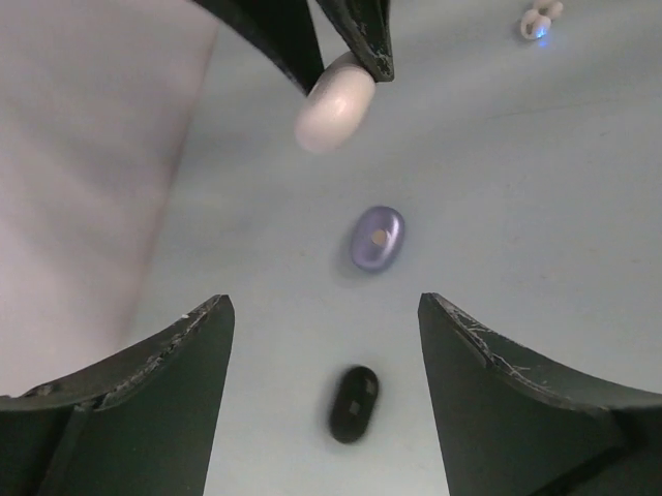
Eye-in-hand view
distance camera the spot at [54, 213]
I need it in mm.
approx. 508 mm
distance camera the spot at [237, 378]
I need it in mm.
approx. 474 mm
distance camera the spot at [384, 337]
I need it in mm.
approx. 403 mm
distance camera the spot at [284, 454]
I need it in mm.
approx. 420 mm
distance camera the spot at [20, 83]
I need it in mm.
approx. 472 mm
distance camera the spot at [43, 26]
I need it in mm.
approx. 488 mm
